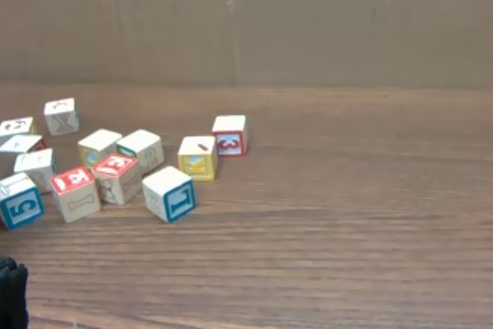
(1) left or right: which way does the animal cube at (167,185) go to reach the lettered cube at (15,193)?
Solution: Left.
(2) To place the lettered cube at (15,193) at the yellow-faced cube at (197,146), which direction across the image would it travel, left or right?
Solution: Right.
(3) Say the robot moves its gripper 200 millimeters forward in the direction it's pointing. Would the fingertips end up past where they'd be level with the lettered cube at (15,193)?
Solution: No.
